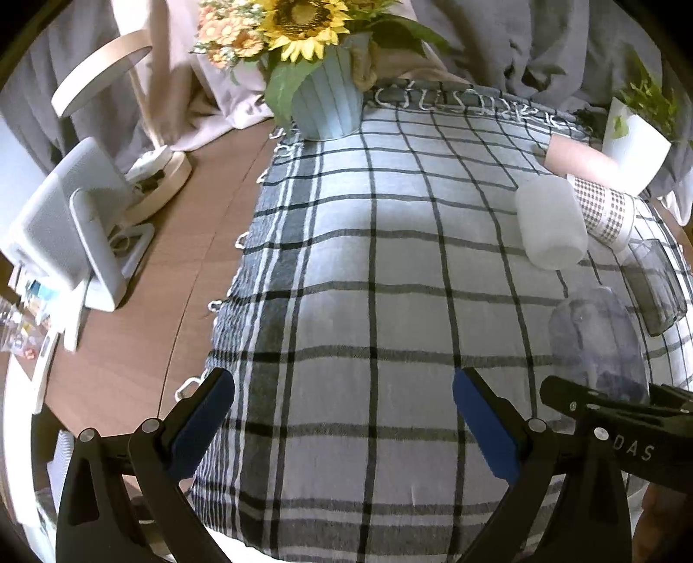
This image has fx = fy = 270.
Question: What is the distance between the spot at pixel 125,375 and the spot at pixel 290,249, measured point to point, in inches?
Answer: 8.7 in.

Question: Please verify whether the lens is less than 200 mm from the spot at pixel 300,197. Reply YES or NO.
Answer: NO.

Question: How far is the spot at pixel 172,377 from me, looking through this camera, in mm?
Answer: 191 mm.

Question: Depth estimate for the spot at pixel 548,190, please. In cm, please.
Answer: 15.8 cm.

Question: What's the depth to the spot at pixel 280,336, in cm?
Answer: 19.4 cm.

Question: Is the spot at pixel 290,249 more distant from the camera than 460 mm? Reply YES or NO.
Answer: NO.

